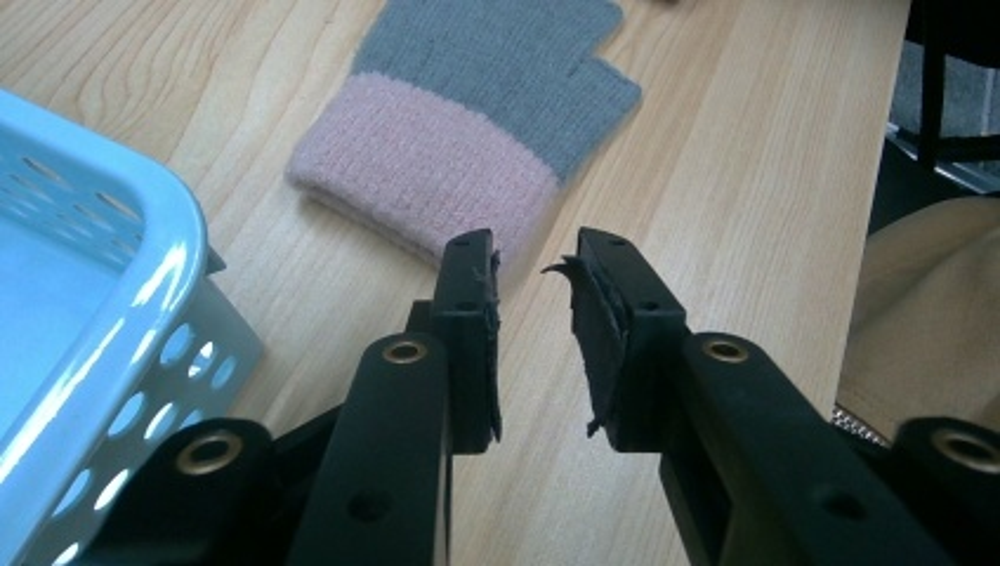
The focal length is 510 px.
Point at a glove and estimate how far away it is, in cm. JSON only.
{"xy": [477, 104], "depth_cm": 18.4}
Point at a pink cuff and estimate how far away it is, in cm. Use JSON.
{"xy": [404, 159], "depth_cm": 16.6}
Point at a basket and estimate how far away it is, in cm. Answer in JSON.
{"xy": [130, 347], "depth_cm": 7.5}
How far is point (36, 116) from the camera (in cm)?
8.4
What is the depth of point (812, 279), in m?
0.195
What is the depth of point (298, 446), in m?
0.069
